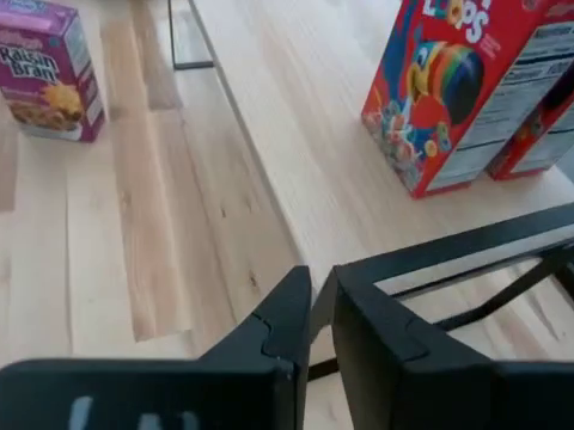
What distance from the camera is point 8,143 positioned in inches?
15.24

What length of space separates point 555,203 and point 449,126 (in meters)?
0.107

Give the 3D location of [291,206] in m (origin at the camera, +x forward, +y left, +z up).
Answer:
(0.209, -0.002, 0.005)

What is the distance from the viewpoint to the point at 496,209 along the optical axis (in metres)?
0.229

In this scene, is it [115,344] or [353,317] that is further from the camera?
[115,344]

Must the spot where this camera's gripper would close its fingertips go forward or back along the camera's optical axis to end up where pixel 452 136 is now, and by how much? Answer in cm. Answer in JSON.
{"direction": "forward", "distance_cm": 7.8}

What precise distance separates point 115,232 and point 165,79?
0.229m

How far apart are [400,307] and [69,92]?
1.236 ft

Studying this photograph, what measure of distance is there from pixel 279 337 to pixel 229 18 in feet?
0.999

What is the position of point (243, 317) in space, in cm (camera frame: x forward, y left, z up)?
(32.2, 3.6, -8.5)

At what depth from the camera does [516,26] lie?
0.476 ft

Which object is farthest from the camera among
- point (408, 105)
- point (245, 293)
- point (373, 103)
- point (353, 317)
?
point (245, 293)

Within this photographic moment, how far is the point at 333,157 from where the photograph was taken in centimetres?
23.6

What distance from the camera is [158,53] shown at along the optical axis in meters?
0.513

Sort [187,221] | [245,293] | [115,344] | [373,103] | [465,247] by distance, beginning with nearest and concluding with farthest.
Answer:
[465,247] < [373,103] < [115,344] < [245,293] < [187,221]

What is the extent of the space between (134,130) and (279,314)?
40.3cm

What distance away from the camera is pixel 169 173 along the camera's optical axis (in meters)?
0.397

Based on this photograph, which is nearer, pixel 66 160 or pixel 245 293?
pixel 245 293

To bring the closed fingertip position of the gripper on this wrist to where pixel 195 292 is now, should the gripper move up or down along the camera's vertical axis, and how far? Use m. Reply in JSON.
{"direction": "down", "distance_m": 0.046}

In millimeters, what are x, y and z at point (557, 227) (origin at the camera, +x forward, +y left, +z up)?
(181, -126, -6)

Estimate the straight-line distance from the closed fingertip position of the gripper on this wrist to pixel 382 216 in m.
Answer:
0.115

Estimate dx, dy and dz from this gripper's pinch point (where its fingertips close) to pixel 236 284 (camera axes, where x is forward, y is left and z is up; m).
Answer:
(0.228, 0.054, -0.041)

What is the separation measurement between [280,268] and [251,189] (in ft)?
0.307

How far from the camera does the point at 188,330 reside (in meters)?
0.308

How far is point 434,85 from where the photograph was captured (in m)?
0.189

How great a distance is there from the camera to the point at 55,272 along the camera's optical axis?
0.319 meters

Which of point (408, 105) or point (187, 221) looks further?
point (187, 221)
